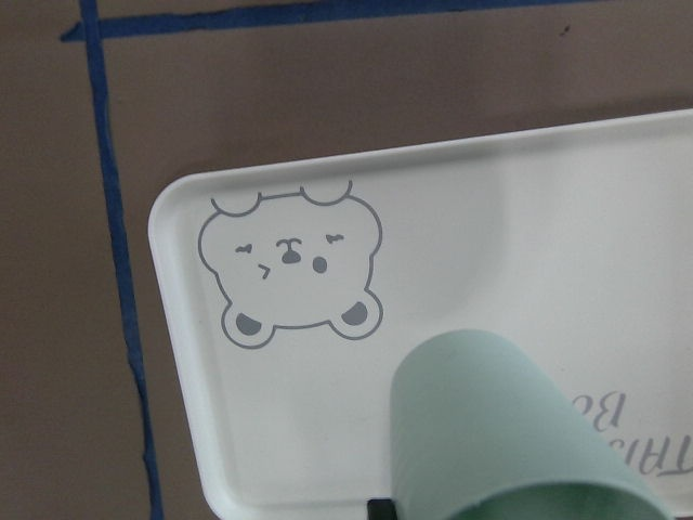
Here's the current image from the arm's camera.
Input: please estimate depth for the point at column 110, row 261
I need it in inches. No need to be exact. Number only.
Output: 11
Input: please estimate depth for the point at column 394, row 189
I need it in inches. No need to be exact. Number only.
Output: 10
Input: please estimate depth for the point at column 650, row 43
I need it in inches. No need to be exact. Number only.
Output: 9
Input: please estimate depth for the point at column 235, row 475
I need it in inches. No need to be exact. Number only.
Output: 12
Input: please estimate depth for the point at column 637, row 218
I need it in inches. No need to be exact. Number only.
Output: 10
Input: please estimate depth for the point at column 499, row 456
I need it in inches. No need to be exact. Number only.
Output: 5
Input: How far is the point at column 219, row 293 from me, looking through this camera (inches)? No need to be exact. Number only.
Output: 11
